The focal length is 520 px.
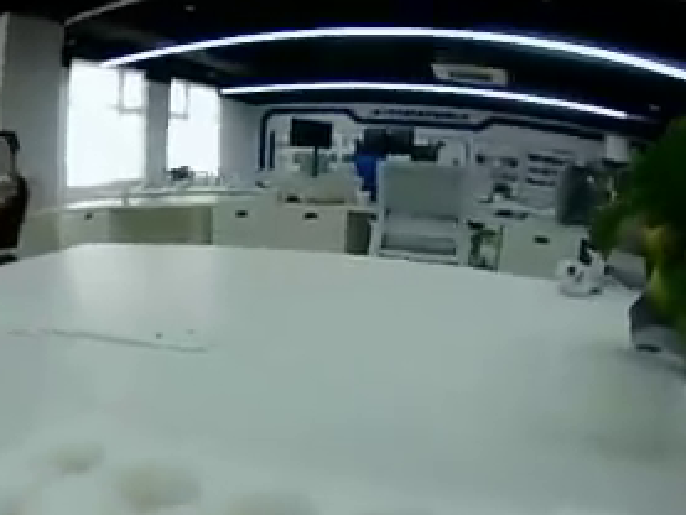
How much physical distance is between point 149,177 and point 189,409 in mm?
6806

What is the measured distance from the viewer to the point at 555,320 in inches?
25.18

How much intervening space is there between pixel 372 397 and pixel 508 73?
21.781 feet

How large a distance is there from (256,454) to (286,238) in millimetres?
2529

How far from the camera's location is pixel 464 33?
15.265 ft

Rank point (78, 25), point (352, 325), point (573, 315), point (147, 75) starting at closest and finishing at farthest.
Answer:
point (352, 325)
point (573, 315)
point (78, 25)
point (147, 75)

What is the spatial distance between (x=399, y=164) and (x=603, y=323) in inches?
80.15

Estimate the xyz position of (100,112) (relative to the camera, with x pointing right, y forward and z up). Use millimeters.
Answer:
(-2852, 5673, 1908)

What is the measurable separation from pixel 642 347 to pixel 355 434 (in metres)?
0.398

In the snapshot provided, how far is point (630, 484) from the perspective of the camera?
26.1 cm

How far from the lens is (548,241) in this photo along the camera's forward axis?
95.49 inches

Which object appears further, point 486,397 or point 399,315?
point 399,315

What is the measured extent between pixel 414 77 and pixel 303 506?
6824mm

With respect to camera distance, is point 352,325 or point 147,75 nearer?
point 352,325

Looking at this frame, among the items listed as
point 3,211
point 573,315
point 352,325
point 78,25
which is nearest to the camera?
point 352,325

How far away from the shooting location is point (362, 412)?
1.151ft

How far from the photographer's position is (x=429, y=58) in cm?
627.6

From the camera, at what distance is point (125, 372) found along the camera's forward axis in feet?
1.337

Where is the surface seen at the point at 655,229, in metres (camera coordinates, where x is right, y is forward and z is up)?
(0.235, 0.350, 0.036)

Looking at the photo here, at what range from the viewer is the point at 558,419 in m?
0.348

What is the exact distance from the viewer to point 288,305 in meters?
0.632

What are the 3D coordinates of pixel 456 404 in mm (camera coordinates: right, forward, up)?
(85, 367, -107)
